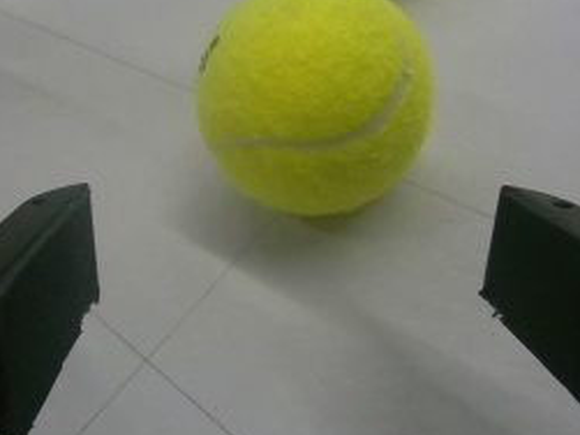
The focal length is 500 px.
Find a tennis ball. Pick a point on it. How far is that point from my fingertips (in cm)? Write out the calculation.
Where the fingertips would meet: pixel (283, 216), depth ≈ 11.2 cm
Tennis ball: pixel (315, 77), depth ≈ 11.5 cm
Ahead = object depth - fingertip depth = 11.5 - 11.2 = 0.3 cm
Right of the fingertips ≈ 0.8 cm
Down from the fingertips ≈ -3.2 cm
Straight-line distance = sqrt(ahead^2 + right^2 + down^2) = sqrt(0.3^2 + 0.8^2 + (-3.2)^2) = 3.3 cm
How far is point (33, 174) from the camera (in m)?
0.197
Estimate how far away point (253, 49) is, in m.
0.120
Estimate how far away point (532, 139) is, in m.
0.165
